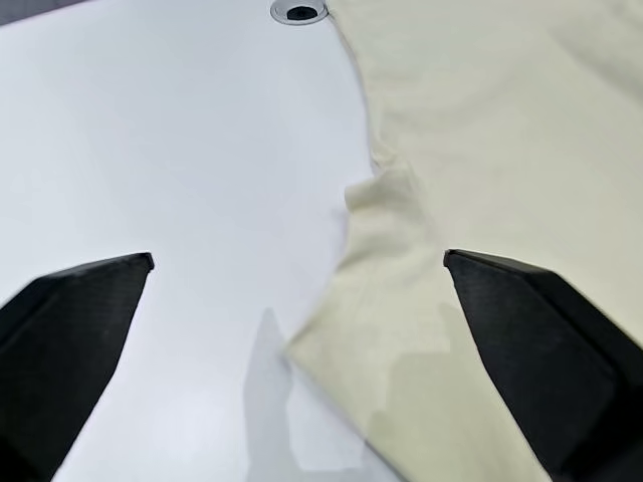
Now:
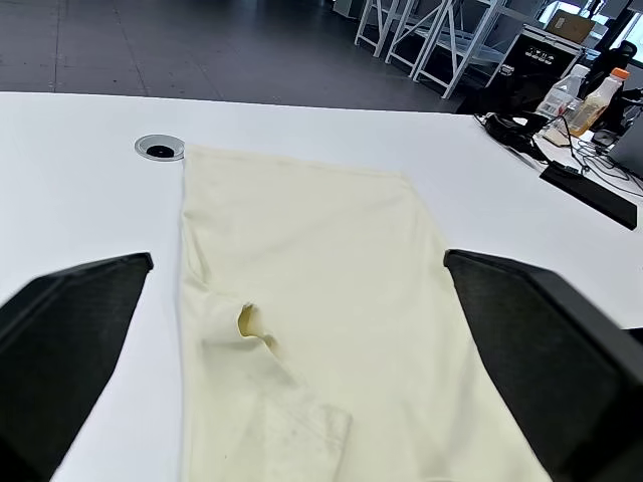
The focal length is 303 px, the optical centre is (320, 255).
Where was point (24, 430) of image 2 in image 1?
on the gripper
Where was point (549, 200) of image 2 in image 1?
out of view
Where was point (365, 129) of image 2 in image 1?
out of view
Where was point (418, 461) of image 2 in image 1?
out of view
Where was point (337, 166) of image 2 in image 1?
out of view
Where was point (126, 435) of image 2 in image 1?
[411, 325]
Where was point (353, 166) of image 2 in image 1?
out of view
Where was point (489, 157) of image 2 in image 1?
out of view
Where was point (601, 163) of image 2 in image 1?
out of view
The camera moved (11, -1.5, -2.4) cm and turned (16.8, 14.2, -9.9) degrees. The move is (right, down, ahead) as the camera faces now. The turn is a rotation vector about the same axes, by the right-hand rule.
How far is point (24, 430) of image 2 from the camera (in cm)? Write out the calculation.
Same point in image 1: it moves with the camera, so can't triangulate
Depth: about 5.2 cm
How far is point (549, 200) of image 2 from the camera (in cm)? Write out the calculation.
Same point in image 1: out of view, so can't triangulate
Depth: about 59.3 cm
